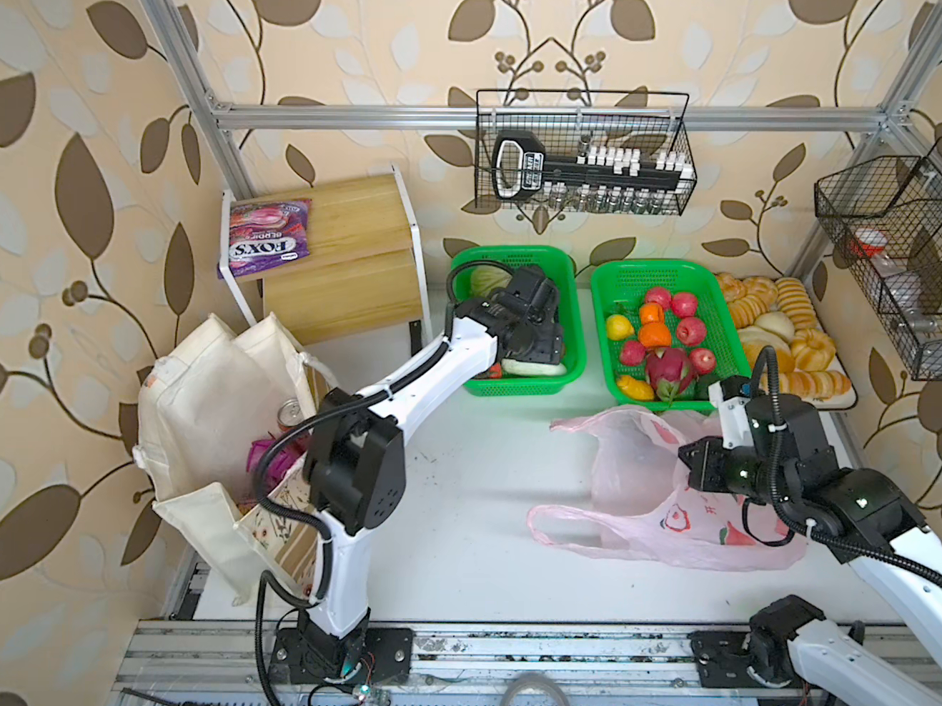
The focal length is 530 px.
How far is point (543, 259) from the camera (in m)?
1.175
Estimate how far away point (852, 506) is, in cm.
48.4
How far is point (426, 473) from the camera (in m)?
0.945
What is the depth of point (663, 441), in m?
0.810
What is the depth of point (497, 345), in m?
0.643
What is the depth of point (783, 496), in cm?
55.6
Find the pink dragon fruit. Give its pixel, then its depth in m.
(669, 370), 0.967 m
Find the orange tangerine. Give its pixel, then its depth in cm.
(655, 334), 106.2 cm
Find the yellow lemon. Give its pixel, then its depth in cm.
(618, 327), 109.1 cm
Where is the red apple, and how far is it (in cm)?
(692, 332), 106.8 cm
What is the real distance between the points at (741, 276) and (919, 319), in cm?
47.6
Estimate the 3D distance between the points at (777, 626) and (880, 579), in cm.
23.7
